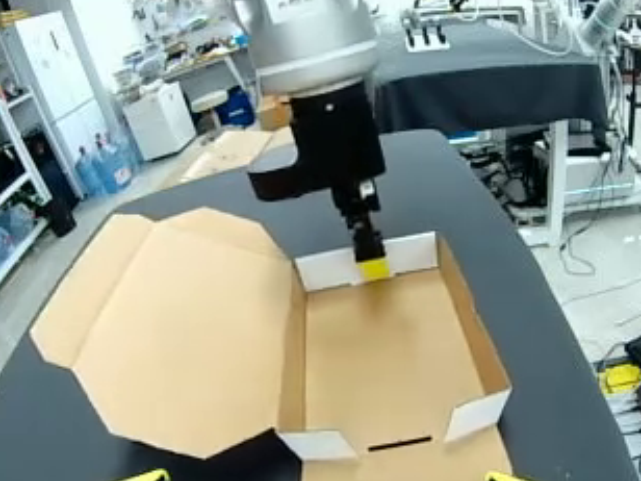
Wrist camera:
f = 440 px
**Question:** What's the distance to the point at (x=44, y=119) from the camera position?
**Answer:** 342.2 cm

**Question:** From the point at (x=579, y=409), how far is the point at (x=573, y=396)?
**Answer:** 1.2 cm

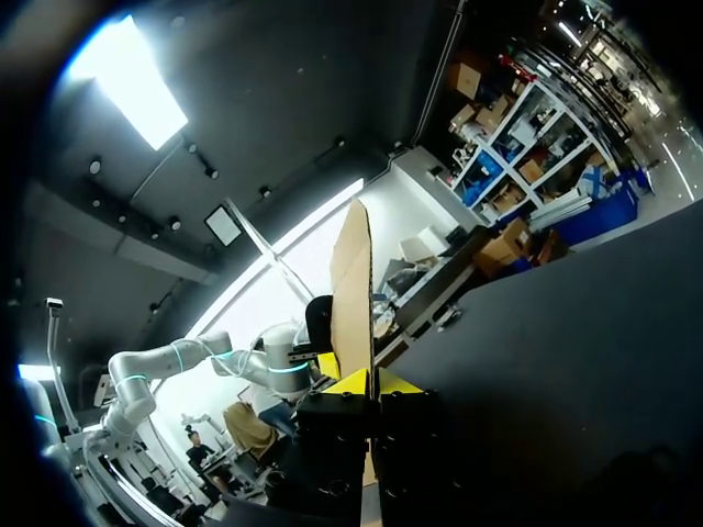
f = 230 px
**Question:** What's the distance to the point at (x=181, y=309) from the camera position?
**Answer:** 296.8 cm

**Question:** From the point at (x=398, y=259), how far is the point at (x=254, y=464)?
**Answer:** 340.6 cm

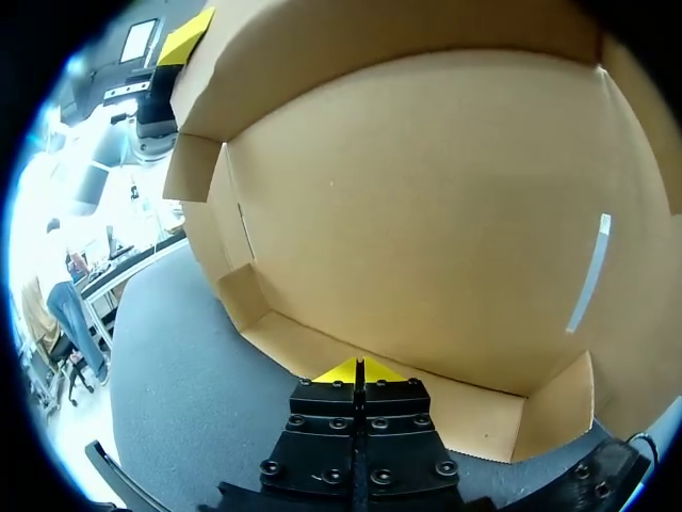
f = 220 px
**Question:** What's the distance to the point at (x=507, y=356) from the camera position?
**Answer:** 7.5 cm

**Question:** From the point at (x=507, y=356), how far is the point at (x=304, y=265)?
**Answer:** 11.2 cm

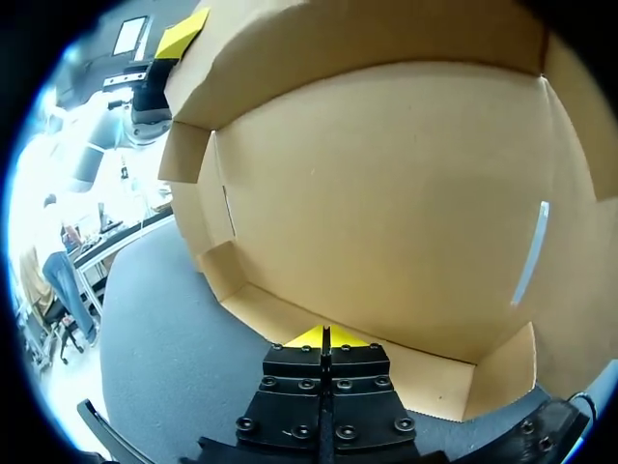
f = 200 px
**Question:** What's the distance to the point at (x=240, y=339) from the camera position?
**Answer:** 12.0 cm

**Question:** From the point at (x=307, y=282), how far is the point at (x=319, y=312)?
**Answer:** 2.2 cm

